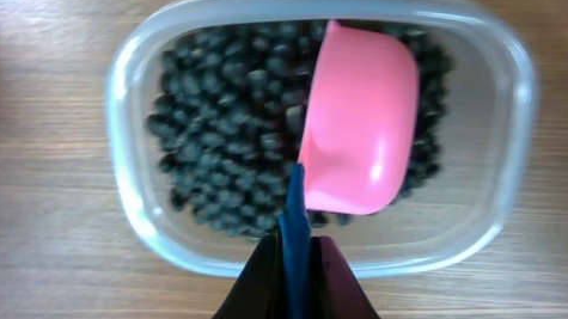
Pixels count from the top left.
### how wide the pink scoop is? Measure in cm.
4.0 centimeters

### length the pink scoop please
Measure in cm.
7.0 centimeters

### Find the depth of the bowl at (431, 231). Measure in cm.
25.0 centimeters

